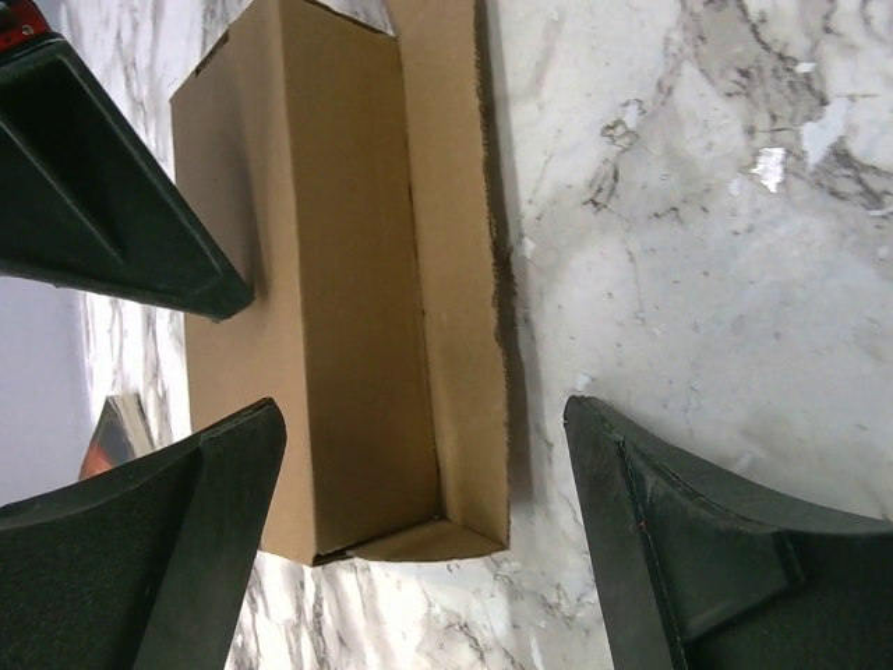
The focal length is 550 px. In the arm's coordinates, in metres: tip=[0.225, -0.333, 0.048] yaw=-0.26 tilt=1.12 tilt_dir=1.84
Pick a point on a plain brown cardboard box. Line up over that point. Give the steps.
Plain brown cardboard box: pixel (329, 138)
Spot straight below the gripper: (489, 403)
Offset right in the image: about -0.040 m
Offset up in the image: about 0.085 m
Image right, in the arm's axes = (cos(yaw), sin(yaw)) = (cos(-0.26), sin(-0.26)) = (0.966, -0.257)
Image up, in the arm's axes = (-sin(yaw), cos(yaw)) = (0.257, 0.966)
Move = offset right * image right + offset up * image up = -0.040 * (0.966, -0.257) + 0.085 * (0.257, 0.966) = (-0.017, 0.092) m
New position = tip + move = (0.225, -0.333) + (-0.017, 0.092) = (0.208, -0.241) m
Length of the move = sqrt((-0.017)^2 + 0.092^2) = 0.094 m
Lined up already (within 0.02 m)? 0.094 >= 0.02, so no
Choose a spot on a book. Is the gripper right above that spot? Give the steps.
Book: pixel (122, 438)
Spot straight below the gripper: (489, 403)
Offset right in the image: about -0.368 m
Offset up in the image: about -0.049 m
Image right, in the arm's axes = (cos(yaw), sin(yaw)) = (cos(-0.26), sin(-0.26)) = (0.966, -0.257)
Image up, in the arm's axes = (-sin(yaw), cos(yaw)) = (0.257, 0.966)
Move = offset right * image right + offset up * image up = -0.368 * (0.966, -0.257) + (-0.049) * (0.257, 0.966) = (-0.368, 0.047) m
New position = tip + move = (0.225, -0.333) + (-0.368, 0.047) = (-0.143, -0.286) m
Length of the move = sqrt((-0.368)^2 + 0.047^2) = 0.371 m
Lined up (within 0.02 m)? 0.371 >= 0.02, so no
